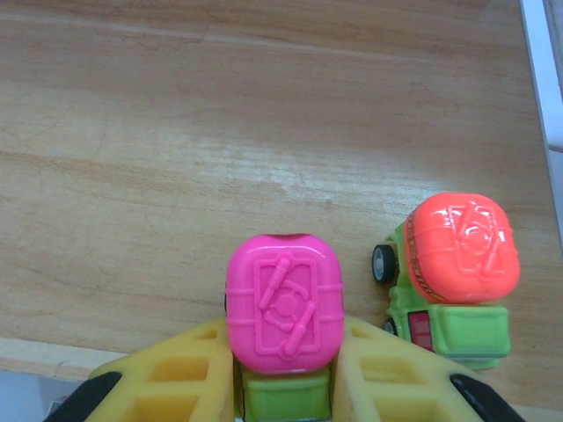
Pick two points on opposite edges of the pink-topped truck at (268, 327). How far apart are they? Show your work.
Real size ≈ 2.3 cm
Opposite edges: (227, 329), (343, 326)
Size in pixels = √((343 - 227)² + (329 - 326)²) = 116 px
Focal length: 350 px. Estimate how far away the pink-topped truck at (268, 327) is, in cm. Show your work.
Distance = focal length · real size / size in pixels = 350 · 2.3 / 116 = 6.9 cm
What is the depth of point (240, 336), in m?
0.07
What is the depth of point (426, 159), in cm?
13.8
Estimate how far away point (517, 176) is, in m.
0.14
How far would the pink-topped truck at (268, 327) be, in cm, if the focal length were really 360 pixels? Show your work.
Distance = focal length · real size / size in pixels = 360 · 2.3 / 116 = 7.1 cm
